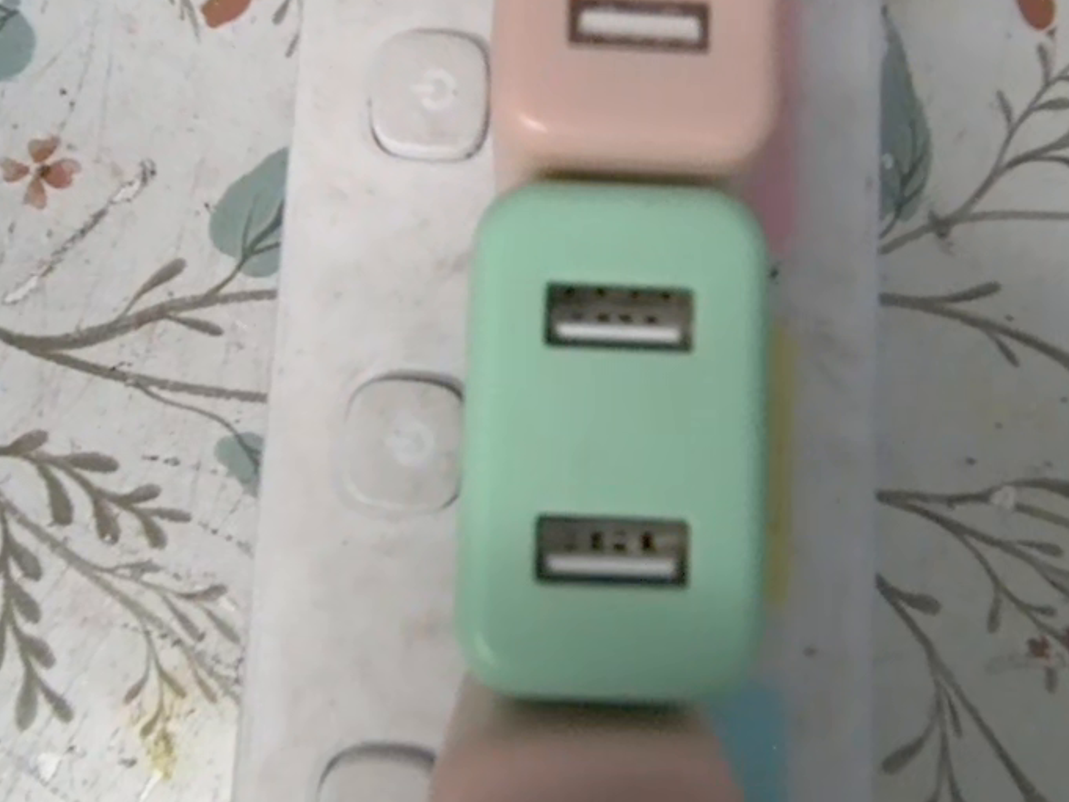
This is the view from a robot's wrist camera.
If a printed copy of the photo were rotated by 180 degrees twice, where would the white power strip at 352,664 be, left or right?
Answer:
left
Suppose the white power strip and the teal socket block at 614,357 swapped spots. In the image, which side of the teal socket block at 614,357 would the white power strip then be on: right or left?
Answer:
right
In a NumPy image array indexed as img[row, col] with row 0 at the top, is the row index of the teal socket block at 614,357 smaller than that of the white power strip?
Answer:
yes
